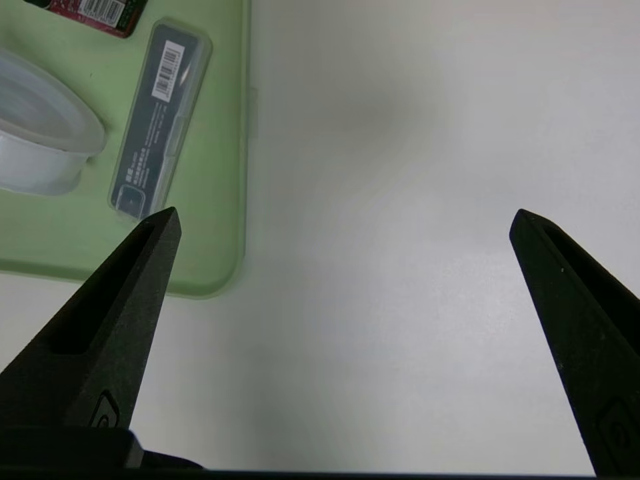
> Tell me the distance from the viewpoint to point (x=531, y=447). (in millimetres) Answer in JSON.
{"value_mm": 285}
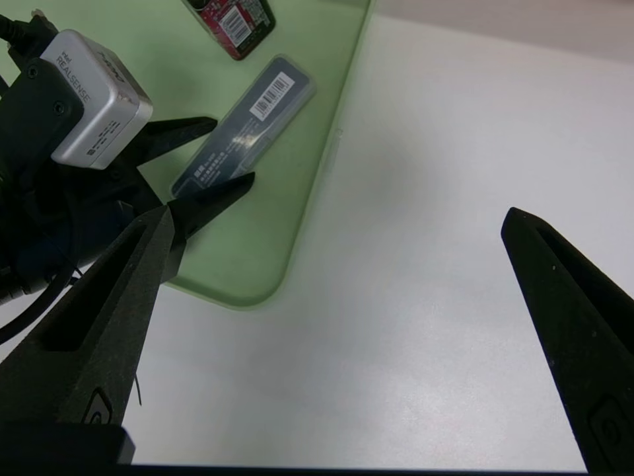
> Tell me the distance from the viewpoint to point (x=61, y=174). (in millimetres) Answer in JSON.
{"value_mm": 196}
